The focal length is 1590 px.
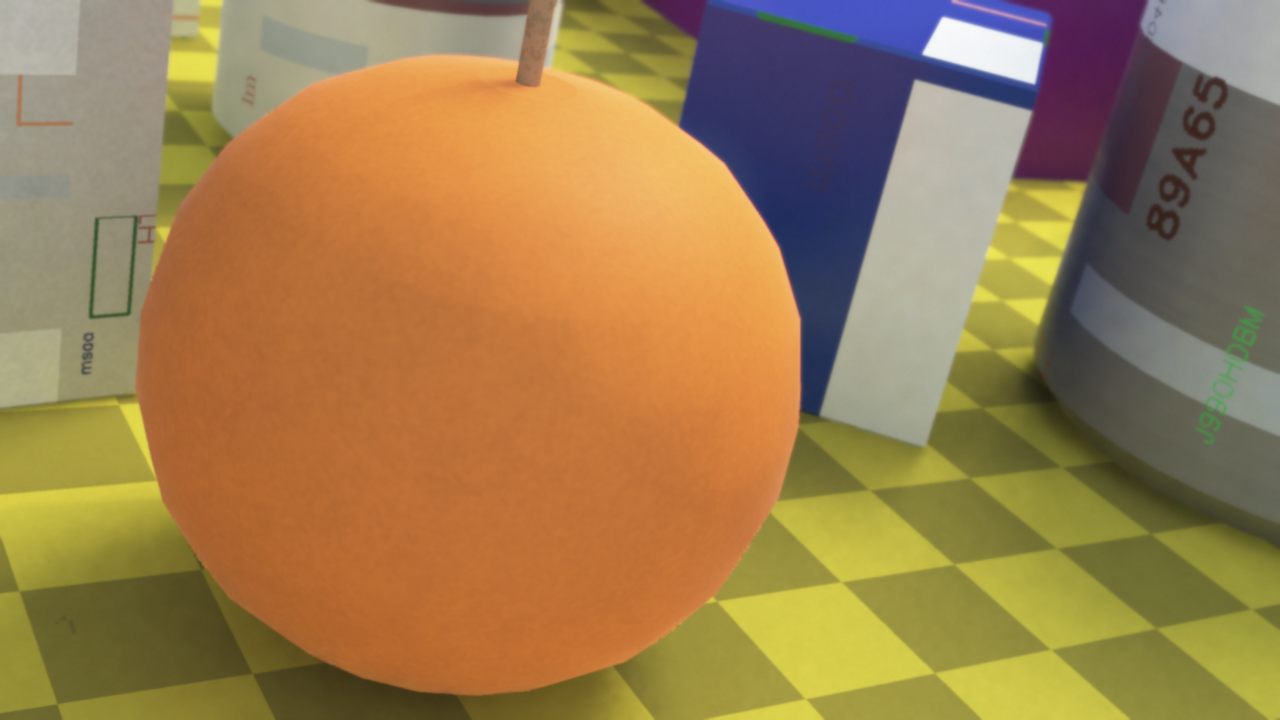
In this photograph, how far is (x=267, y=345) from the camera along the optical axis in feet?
0.456

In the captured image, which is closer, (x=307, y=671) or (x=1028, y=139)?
(x=307, y=671)

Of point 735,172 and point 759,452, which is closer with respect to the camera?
point 759,452

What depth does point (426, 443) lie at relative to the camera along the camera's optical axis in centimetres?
13.6

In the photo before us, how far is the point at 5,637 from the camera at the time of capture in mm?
164

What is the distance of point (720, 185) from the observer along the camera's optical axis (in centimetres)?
15.7

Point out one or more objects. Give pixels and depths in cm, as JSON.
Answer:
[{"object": "box", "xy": [871, 175], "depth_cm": 23.4}]

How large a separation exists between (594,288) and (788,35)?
103 mm

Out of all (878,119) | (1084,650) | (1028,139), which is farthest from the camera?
(1028,139)

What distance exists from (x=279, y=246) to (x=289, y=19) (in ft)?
0.493

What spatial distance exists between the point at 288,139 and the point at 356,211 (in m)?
0.014

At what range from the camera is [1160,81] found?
243 mm

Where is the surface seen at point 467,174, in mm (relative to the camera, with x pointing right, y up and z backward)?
(-15, 16, -141)

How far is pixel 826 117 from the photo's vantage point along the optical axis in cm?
23.3

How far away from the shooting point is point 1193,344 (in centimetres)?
23.8

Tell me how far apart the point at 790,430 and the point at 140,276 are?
94 millimetres

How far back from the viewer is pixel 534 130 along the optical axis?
14.7 cm

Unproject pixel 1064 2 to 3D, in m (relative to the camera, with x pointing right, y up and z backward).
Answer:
(0.102, 0.086, -0.381)
